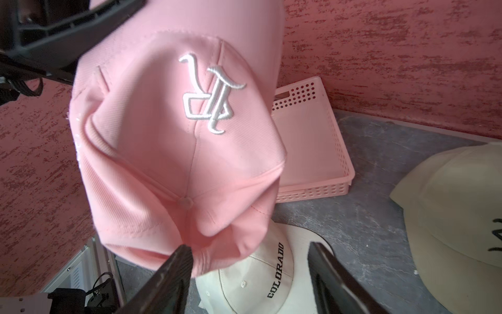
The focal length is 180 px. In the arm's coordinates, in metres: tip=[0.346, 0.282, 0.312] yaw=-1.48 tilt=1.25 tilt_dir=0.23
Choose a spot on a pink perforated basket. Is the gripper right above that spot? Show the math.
Pink perforated basket: at (309, 141)
Spot straight below the gripper: (315, 308)
Gap right in the image ≈ 0.070 m, after correcting for the viewing angle (in raw pixels, the point is left of the landing spot)
Gap up in the image ≈ 0.334 m
Image right, in the arm's axes = (cos(yaw), sin(yaw)) = (cos(-1.48), sin(-1.48)) = (0.091, -0.996)
Image up, in the arm's axes = (-sin(yaw), cos(yaw)) = (0.996, 0.091)
Move = gap right × image right + gap up × image up = 0.070 × (0.091, -0.996) + 0.334 × (0.996, 0.091) = (0.339, -0.039) m
New position = tip + move = (0.346, 0.282) + (0.339, -0.039) = (0.685, 0.243) m
Length of the move = √(0.339² + (-0.039)²) = 0.341 m
Lined up (within 0.02 m)? 0.341 ≥ 0.02, so no
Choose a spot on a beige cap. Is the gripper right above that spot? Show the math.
Beige cap: at (252, 280)
Spot straight below the gripper: (315, 308)
Gap right in the image ≈ -0.073 m
Gap up in the image ≈ 0.025 m
Image right, in the arm's axes = (cos(yaw), sin(yaw)) = (cos(-1.48), sin(-1.48)) = (0.091, -0.996)
Image up, in the arm's axes = (-sin(yaw), cos(yaw)) = (0.996, 0.091)
Move = gap right × image right + gap up × image up = -0.073 × (0.091, -0.996) + 0.025 × (0.996, 0.091) = (0.018, 0.075) m
New position = tip + move = (0.346, 0.282) + (0.018, 0.075) = (0.364, 0.357) m
Length of the move = √(0.018² + 0.075²) = 0.077 m
Lined up (within 0.02 m)? 0.077 ≥ 0.02, so no
